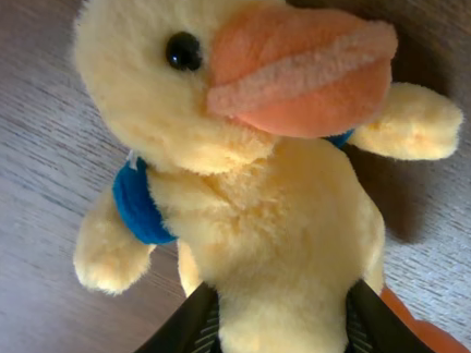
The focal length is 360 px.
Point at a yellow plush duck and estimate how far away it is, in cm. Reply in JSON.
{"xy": [231, 75], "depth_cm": 7.2}
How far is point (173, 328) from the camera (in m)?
0.063
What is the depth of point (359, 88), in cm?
7.2
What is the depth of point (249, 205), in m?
0.081
